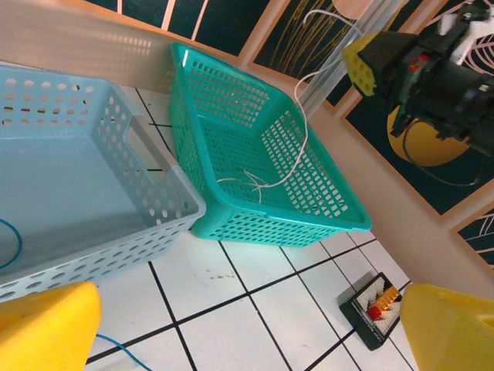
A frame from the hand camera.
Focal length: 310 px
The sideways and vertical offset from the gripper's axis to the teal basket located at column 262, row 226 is 1.7 centimeters right and 13.0 centimeters down.
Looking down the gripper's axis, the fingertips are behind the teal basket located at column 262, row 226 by 23.4 centimeters.
